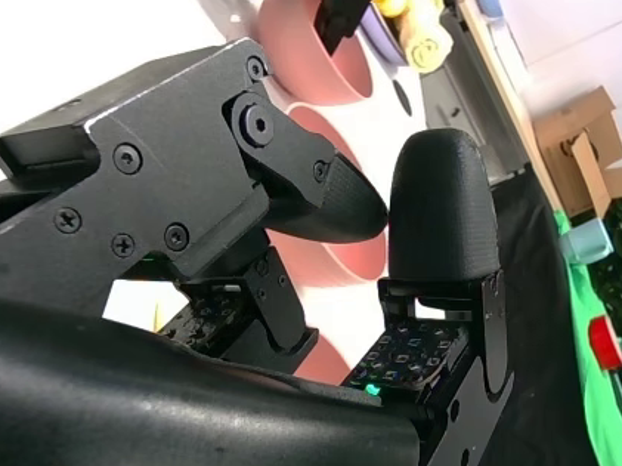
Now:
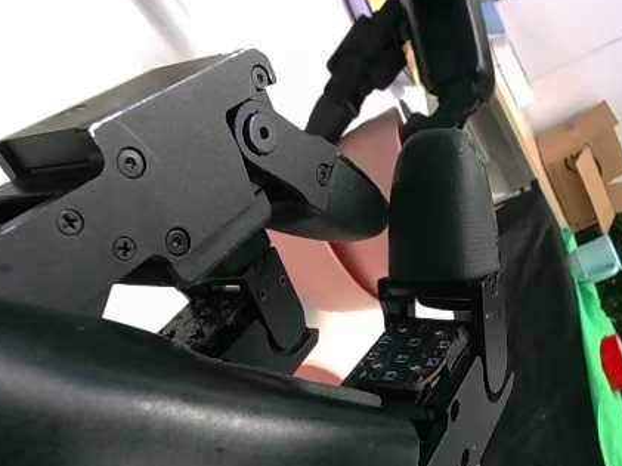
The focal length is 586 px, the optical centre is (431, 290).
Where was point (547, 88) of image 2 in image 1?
[544, 71]
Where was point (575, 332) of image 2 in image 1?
[565, 312]
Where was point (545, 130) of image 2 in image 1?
[542, 115]
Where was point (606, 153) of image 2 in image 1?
[603, 138]
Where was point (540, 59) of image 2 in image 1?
[537, 43]
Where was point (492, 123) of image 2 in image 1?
[489, 106]
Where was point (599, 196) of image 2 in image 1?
[595, 181]
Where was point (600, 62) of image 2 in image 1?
[598, 47]
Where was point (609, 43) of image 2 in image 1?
[607, 28]
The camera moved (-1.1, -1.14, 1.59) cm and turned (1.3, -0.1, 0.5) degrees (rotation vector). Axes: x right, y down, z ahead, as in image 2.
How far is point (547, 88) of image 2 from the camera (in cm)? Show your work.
Same point in image 1: (544, 71)
Lens distortion: small
With the camera's turn undone = (544, 71) rotated by (-1.3, 0.1, -0.5) degrees = (542, 85)
Shift in x = 542 - 547 = -5 px, too small to triangulate
Depth ~ 222.4 cm
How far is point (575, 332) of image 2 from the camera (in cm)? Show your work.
Same point in image 1: (565, 312)
Lens distortion: small
With the camera's turn undone = (565, 312) rotated by (-1.3, 0.1, -0.5) degrees = (566, 324)
Shift in x = 566 - 575 = -9 px, too small to triangulate
Depth ~ 100.4 cm
